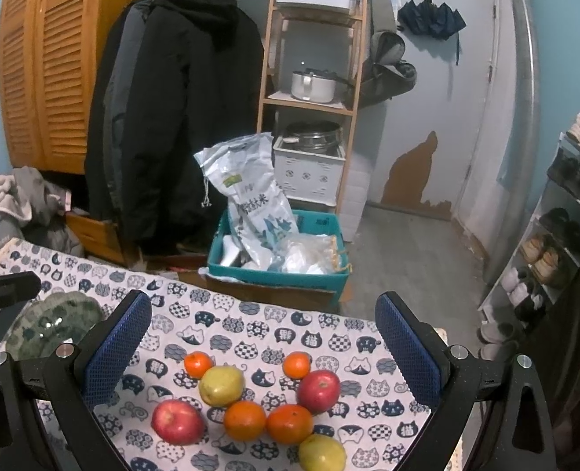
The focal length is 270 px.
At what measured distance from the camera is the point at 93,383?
0.058 meters

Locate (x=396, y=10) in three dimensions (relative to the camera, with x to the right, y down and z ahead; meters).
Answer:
(0.645, -1.233, 1.040)

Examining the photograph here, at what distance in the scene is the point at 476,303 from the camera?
43.30 inches

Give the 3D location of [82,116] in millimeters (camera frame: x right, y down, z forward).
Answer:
(-685, -389, 641)

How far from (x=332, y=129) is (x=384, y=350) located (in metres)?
0.729

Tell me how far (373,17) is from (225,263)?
2.884 ft

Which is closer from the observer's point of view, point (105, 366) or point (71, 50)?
point (105, 366)

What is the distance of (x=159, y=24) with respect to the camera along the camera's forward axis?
1.579 feet

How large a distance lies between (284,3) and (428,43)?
3.572 ft

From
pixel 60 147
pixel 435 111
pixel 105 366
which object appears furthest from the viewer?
pixel 435 111

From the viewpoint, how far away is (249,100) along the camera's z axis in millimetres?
784

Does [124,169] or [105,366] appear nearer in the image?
[105,366]

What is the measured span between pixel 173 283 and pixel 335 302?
422mm

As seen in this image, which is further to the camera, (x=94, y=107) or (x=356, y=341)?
(x=94, y=107)

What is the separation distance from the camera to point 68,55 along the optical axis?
1.671 ft

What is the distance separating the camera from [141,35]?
50.4 centimetres

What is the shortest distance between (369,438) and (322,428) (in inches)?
3.15

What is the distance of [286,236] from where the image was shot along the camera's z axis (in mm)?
703

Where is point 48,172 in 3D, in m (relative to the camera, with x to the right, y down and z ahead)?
(-1.063, -0.266, 0.823)

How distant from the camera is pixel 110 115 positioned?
22.22 inches

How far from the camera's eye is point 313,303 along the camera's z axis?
0.705 m

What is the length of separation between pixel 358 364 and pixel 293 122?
915 millimetres

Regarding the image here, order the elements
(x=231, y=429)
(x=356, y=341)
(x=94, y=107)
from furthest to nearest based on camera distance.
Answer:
(x=94, y=107), (x=356, y=341), (x=231, y=429)
